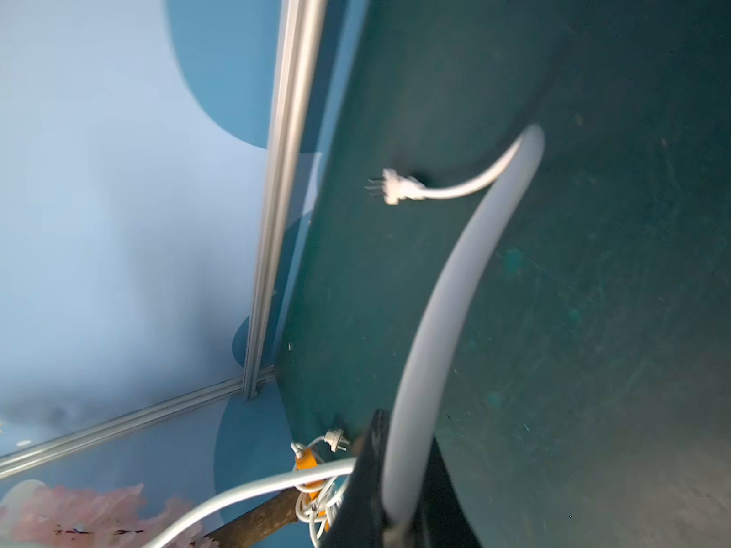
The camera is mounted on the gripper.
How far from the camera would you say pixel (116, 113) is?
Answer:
35.1 cm.
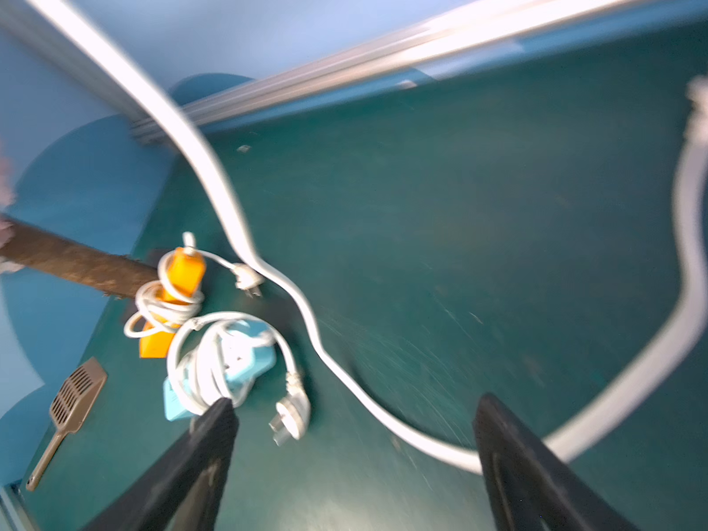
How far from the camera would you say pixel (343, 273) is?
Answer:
37.8 cm.
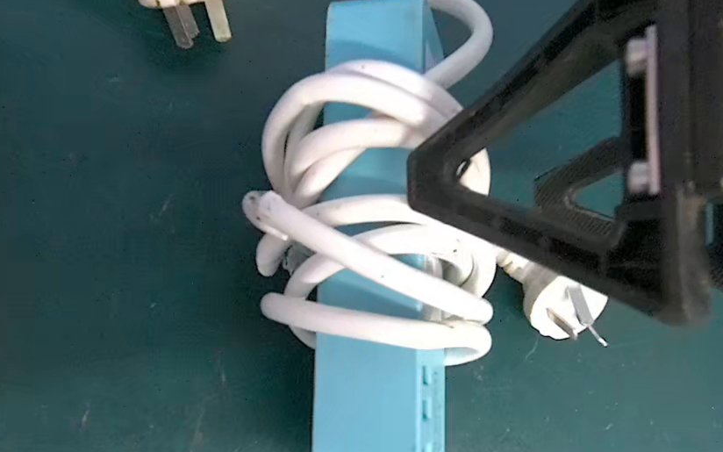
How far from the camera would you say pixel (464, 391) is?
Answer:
24.0 cm.
